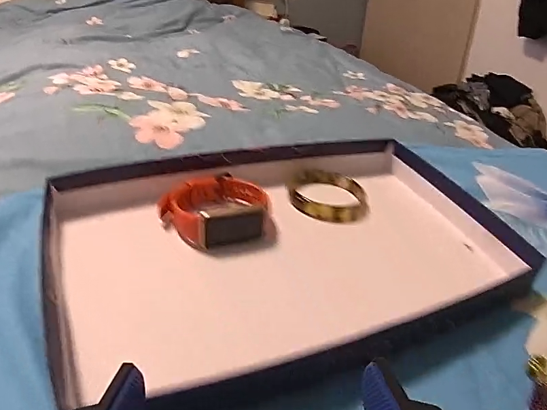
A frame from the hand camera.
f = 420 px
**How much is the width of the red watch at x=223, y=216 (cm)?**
About 7.1 centimetres.

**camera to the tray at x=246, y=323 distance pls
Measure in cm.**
About 21.6 centimetres.

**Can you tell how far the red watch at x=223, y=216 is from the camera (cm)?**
About 25.0 centimetres.

